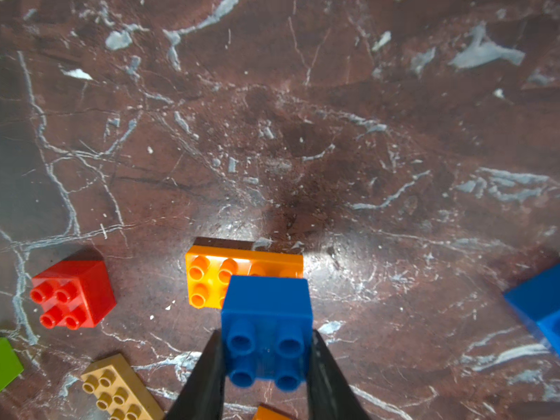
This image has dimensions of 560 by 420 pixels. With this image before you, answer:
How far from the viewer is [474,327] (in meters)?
0.138

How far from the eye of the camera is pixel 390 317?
140mm

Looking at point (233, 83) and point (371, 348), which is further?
point (371, 348)

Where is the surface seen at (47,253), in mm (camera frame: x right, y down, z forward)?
(-151, 26, 143)

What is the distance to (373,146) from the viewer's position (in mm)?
112

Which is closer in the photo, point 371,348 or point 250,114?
point 250,114

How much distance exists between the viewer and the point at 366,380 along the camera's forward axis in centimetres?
15.5

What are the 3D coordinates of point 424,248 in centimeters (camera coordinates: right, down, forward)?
(7.3, 1.8, 12.6)

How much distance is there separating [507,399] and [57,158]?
0.292m

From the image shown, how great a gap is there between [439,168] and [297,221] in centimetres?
6.9

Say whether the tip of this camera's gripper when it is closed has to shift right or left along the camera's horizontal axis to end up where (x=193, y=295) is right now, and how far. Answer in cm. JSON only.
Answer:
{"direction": "left", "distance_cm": 4.2}

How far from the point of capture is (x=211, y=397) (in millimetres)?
68

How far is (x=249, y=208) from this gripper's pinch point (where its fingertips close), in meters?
0.059

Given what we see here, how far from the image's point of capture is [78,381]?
0.586ft

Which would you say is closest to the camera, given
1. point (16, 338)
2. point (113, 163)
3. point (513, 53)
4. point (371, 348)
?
point (513, 53)

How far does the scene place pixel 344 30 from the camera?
0.324ft

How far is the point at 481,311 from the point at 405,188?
7.9 cm

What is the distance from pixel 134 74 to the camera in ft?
0.355

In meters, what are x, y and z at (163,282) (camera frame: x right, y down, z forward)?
(-0.073, 0.042, 0.144)

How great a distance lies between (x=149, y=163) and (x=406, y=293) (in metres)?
0.154

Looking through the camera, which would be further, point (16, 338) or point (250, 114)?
point (16, 338)

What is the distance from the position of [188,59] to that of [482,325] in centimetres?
19.8

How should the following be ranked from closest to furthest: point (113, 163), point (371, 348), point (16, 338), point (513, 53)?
1. point (513, 53)
2. point (113, 163)
3. point (371, 348)
4. point (16, 338)

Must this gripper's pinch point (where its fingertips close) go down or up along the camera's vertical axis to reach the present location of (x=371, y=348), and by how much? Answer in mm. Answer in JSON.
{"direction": "down", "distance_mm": 28}

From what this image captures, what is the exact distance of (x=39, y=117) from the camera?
117 millimetres

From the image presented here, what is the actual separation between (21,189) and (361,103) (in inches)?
7.70

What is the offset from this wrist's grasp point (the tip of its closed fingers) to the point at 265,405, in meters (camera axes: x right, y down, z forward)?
(-0.005, 0.080, 0.073)
